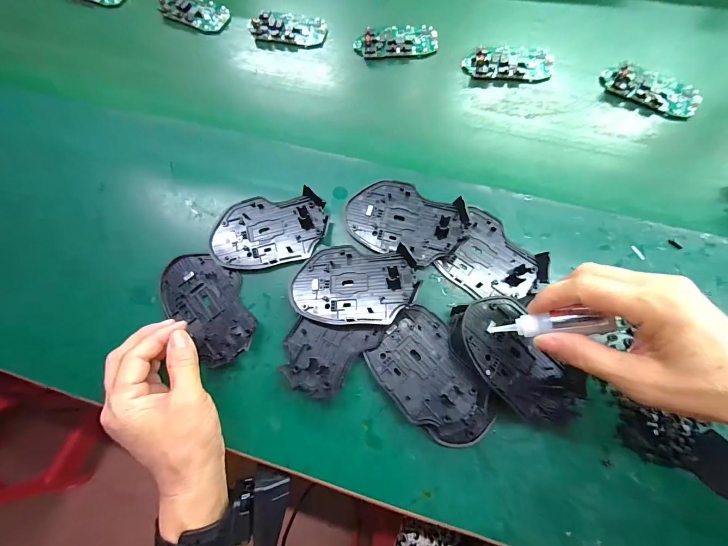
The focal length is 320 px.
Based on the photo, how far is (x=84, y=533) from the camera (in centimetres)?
94.4

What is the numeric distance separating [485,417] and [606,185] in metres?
0.25

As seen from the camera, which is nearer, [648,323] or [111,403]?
[648,323]

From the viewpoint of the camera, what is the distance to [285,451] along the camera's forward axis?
0.885 ft

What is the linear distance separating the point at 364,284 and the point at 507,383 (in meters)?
0.14

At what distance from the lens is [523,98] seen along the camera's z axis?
0.36 metres

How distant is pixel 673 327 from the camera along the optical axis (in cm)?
17.3

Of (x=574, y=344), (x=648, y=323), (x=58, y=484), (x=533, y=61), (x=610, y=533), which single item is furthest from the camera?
(x=58, y=484)

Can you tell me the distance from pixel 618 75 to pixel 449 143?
200 mm

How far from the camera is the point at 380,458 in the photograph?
0.26 m

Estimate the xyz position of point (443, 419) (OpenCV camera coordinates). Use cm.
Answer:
(6.3, 11.5, 25.3)

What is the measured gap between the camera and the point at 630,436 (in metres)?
0.26

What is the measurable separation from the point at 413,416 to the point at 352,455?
2.41 inches

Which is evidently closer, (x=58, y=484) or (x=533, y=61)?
(x=533, y=61)

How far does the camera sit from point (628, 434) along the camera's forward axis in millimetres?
257

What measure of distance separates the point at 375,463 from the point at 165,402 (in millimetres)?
167

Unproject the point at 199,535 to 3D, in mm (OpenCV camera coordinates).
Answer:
(-116, 185, 226)

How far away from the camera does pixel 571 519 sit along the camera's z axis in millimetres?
244

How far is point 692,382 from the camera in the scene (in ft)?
0.56

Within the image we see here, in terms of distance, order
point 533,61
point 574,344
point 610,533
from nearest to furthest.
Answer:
point 574,344 → point 610,533 → point 533,61

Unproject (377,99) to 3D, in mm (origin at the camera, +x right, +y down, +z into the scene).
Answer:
(16, -204, 377)

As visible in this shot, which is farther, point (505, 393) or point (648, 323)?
point (505, 393)

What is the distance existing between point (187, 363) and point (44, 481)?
105.4 cm
